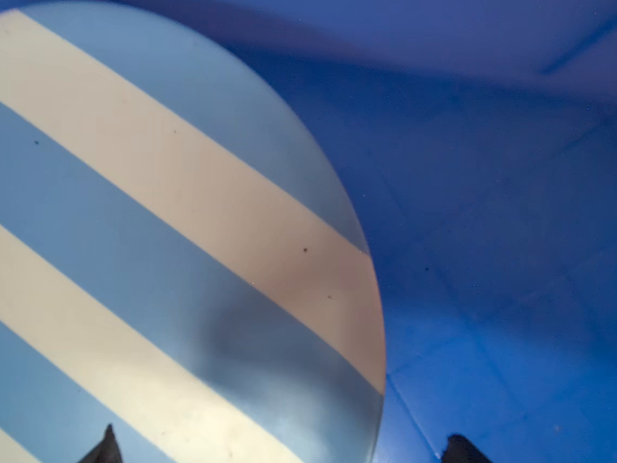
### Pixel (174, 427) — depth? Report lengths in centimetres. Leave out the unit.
11.2

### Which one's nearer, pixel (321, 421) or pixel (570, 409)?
pixel (321, 421)

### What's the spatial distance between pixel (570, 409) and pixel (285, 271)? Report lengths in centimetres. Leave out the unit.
11.8

